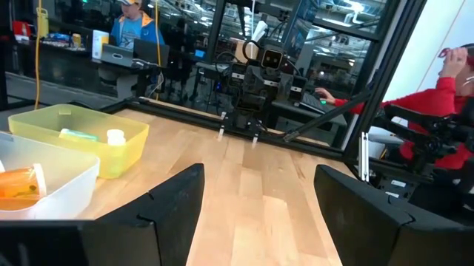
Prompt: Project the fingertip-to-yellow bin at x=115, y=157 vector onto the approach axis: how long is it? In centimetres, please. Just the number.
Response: 25.9

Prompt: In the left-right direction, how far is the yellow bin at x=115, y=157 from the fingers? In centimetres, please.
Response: 21.4 to the left

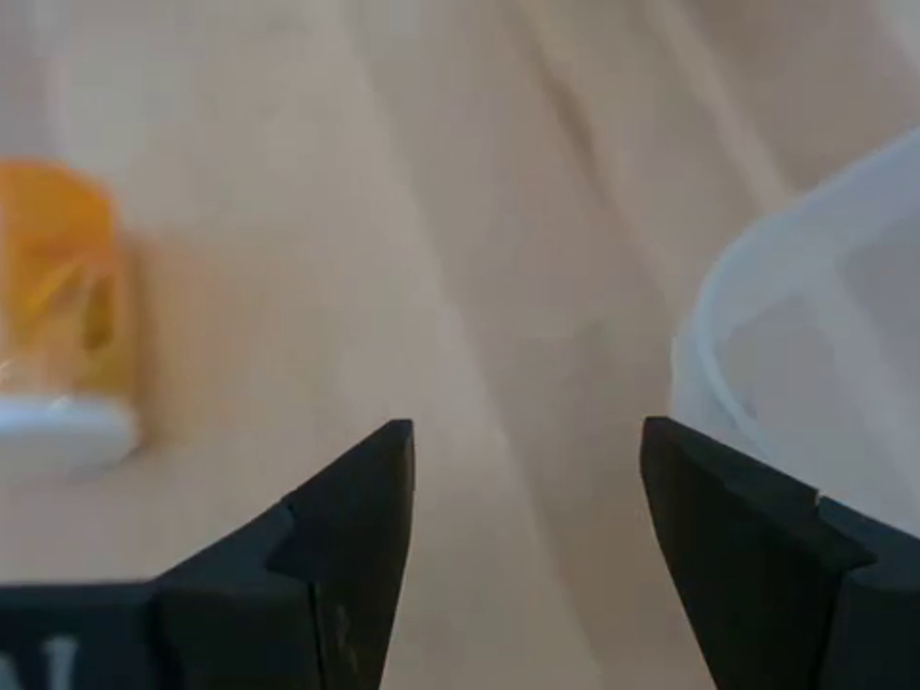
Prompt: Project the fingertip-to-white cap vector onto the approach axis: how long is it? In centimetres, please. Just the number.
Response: 2.6

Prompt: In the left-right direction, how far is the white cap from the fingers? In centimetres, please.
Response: 11.6 to the left

